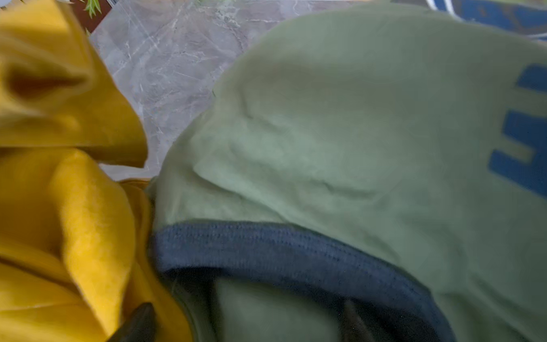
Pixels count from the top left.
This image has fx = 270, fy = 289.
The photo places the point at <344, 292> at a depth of 9 centimetres.
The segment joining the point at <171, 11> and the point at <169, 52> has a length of 12 centimetres.
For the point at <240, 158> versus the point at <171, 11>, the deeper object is the point at <171, 11>.
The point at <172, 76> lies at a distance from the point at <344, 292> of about 43 centimetres.
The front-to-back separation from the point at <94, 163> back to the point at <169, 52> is 37 centimetres.
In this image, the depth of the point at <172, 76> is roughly 43 centimetres.
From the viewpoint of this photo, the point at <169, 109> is 40 centimetres away.
